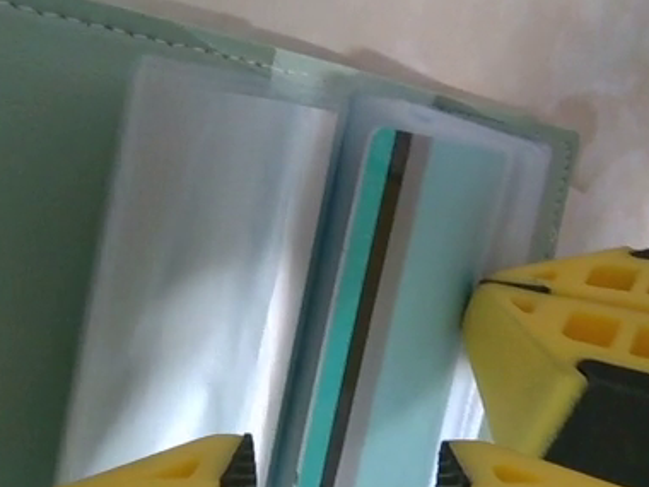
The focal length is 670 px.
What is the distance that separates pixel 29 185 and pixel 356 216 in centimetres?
5.2

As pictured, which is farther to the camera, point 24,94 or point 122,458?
point 122,458

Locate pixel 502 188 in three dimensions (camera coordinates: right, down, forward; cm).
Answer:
(4.1, -1.3, 15.3)

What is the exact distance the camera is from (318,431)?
0.415 ft

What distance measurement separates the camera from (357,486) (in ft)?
0.46

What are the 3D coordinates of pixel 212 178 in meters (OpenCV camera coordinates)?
(-0.017, -0.010, 0.104)

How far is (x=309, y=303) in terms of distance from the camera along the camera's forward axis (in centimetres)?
12.3

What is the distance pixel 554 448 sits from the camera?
0.13m

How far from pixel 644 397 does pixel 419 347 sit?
4.6cm

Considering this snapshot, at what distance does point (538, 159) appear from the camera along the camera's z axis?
0.16 meters

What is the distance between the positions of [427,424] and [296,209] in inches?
2.70

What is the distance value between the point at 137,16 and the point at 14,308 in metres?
0.04

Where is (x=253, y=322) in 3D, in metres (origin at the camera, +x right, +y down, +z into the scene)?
(-0.012, 0.013, 0.116)

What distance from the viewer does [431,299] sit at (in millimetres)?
142

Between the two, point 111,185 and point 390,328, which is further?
point 390,328

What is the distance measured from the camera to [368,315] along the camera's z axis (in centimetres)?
12.6

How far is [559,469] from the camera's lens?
0.261 ft

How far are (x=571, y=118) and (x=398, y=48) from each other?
0.07 meters

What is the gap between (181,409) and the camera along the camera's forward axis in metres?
0.11

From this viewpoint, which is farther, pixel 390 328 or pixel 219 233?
pixel 390 328

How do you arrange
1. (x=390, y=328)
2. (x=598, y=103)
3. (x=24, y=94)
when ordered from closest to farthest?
(x=24, y=94) → (x=390, y=328) → (x=598, y=103)

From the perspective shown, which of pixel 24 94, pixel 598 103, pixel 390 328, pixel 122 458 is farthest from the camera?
pixel 598 103

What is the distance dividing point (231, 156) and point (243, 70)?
0.045ft
